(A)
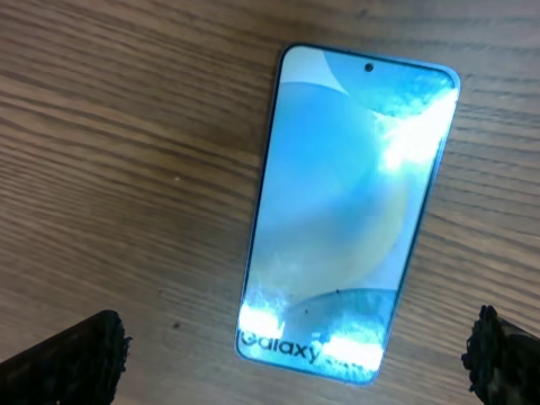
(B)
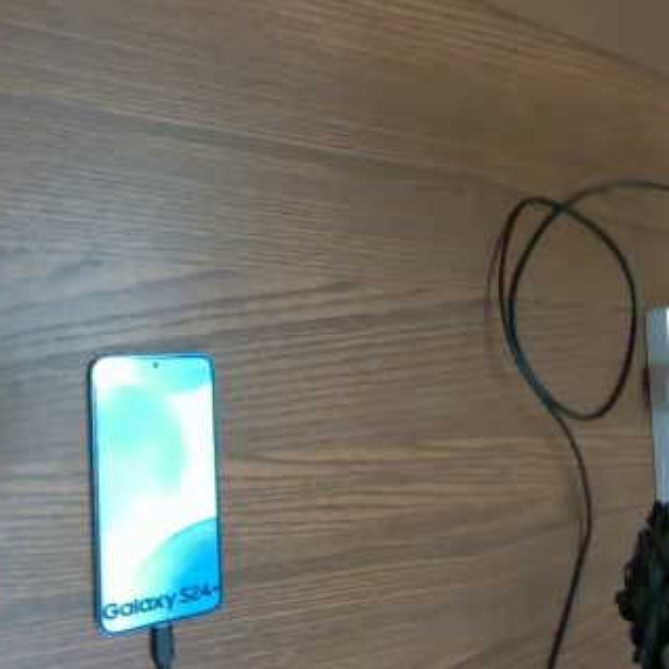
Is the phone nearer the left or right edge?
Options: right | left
left
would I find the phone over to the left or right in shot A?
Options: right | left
right
